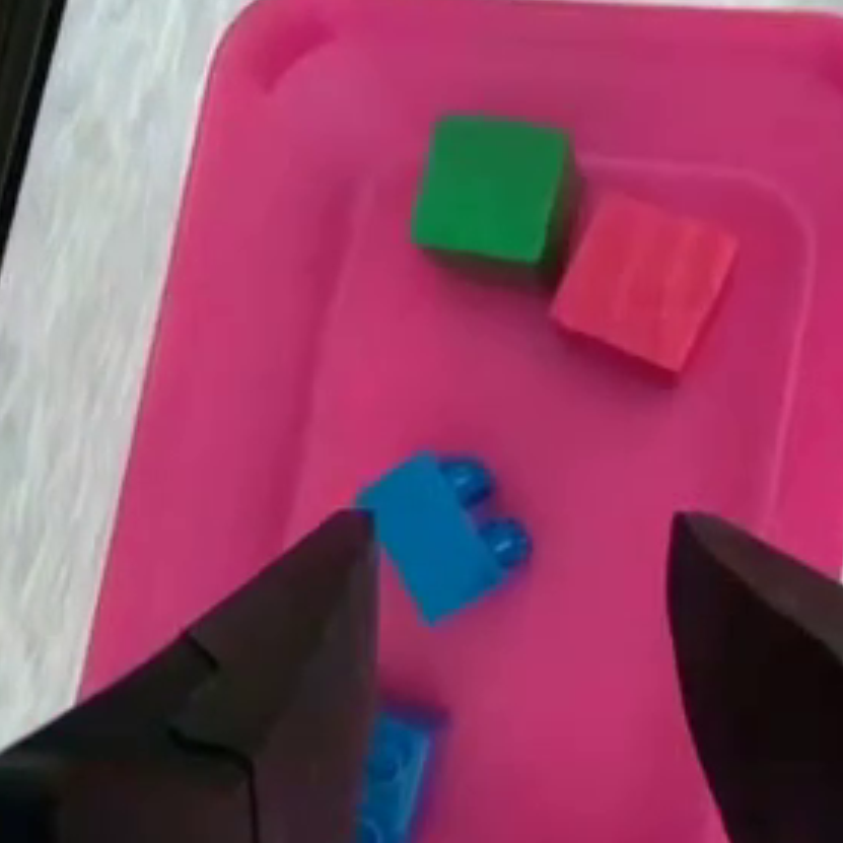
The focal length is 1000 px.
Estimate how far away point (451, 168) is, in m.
0.216
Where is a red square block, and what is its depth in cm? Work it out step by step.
Pixel: (640, 284)
Opposite edges: (574, 250), (715, 310)
Apparent size = √((715 − 574)² + (310 − 250)²) = 153 px
True size ≈ 3.2 cm
Distance = focal length × true size ÷ apparent size = 1000 × 3.2 ÷ 153 = 20.9 cm
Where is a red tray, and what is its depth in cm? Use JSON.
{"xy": [278, 293], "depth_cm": 23.3}
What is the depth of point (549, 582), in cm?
23.3
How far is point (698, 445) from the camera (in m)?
0.227
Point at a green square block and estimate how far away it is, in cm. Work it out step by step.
Pixel: (491, 184)
Opposite edges: (420, 180), (568, 203)
Apparent size = √((568 − 420)² + (203 − 180)²) = 150 px
True size ≈ 3.2 cm
Distance = focal length × true size ÷ apparent size = 1000 × 3.2 ÷ 150 = 21.3 cm
